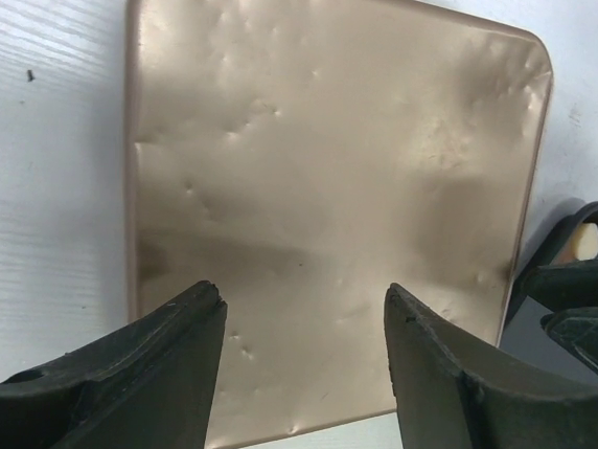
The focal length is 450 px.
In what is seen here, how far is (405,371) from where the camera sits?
0.109 metres

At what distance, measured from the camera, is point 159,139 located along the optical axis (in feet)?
0.491

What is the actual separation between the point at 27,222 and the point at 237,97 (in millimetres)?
106

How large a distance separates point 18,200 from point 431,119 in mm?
173

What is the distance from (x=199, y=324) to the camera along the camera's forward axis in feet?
0.386

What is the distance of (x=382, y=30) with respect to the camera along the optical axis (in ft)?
0.565

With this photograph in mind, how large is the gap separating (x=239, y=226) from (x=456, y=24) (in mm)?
120

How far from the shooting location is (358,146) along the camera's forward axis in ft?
0.586

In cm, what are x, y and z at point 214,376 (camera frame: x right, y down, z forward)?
(-2.5, 4.6, 13.6)

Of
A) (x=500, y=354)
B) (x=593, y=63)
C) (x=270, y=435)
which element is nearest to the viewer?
(x=500, y=354)

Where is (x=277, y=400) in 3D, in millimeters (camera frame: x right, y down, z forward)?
(-9, 74, 188)

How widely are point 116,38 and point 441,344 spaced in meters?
0.176

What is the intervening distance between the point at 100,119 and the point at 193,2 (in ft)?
0.245

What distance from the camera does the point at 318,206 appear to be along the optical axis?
17.7cm

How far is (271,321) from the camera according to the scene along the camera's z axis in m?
0.180

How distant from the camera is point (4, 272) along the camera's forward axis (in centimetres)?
19.1

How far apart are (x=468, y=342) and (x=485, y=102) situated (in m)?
0.142

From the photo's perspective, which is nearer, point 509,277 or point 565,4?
point 509,277

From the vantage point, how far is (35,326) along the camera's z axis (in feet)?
0.658

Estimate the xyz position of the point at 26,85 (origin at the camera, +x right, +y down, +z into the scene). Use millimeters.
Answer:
(-106, -54, 180)

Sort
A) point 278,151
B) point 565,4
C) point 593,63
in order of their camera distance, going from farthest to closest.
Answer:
1. point 593,63
2. point 565,4
3. point 278,151

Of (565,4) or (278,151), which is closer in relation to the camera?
(278,151)

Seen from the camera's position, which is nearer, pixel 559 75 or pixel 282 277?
pixel 282 277
